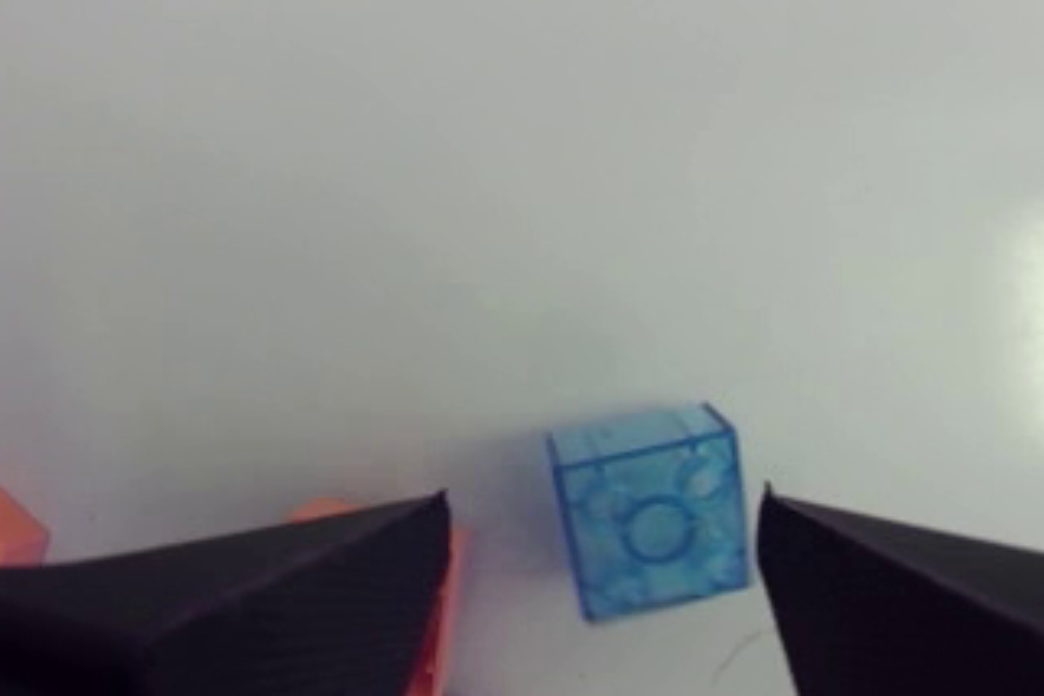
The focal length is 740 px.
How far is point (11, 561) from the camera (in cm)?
12.5
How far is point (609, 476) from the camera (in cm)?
12.3
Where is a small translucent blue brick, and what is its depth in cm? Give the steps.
Pixel: (642, 466)
Endpoints: (564, 528), (739, 493)
Span in the image = √((739 − 564)² + (528 − 493)²) = 178 px
Actual span ≈ 3.1 cm
Depth = focal length × actual span / span in the image = 740 × 3.1 / 178 = 12.9 cm
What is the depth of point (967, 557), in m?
0.068
